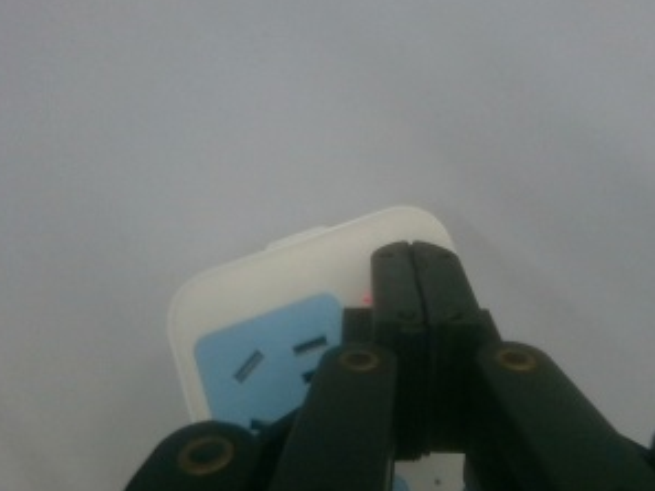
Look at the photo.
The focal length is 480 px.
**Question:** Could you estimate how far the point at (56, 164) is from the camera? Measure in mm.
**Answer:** about 161 millimetres

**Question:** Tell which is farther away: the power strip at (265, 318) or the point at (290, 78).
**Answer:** the point at (290, 78)

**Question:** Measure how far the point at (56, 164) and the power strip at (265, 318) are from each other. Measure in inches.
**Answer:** about 3.8 inches

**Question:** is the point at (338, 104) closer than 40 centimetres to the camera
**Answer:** yes

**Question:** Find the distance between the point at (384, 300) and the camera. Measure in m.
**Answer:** about 0.083 metres

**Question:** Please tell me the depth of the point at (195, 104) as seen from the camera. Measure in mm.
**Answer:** about 166 millimetres

